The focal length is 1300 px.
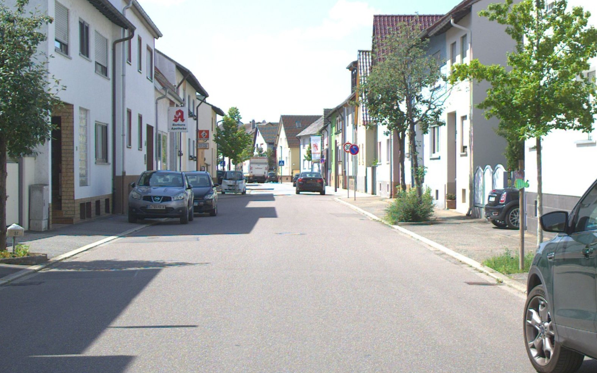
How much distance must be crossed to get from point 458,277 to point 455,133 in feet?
95.8

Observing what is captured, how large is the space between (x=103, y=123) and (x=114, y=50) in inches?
150

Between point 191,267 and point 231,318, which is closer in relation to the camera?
point 231,318

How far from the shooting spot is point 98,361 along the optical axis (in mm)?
10484

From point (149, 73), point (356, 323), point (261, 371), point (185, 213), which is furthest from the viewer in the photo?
point (149, 73)

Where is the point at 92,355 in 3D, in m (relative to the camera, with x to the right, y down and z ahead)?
(-1.72, 1.41, 10.84)

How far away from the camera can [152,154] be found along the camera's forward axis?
50772mm

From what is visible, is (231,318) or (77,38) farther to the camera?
(77,38)

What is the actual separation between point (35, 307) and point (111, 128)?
96.5 ft

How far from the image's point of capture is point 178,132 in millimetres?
64437

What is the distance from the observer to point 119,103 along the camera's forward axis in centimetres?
4269

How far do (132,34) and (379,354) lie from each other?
3413cm

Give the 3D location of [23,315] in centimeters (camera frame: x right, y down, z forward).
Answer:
(-296, 138, 1396)

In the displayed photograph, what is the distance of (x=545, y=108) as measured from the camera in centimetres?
2027

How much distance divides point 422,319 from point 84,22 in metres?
24.0

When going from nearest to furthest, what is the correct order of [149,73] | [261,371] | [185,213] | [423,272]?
[261,371] → [423,272] → [185,213] → [149,73]

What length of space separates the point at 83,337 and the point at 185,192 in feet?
86.9

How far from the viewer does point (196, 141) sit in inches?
3049

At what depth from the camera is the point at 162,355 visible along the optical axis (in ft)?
35.7

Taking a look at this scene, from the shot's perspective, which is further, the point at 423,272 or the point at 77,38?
the point at 77,38

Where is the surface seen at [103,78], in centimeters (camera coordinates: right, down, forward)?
(-589, -325, 3917)

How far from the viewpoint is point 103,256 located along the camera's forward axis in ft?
78.0

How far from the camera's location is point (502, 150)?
41.9m
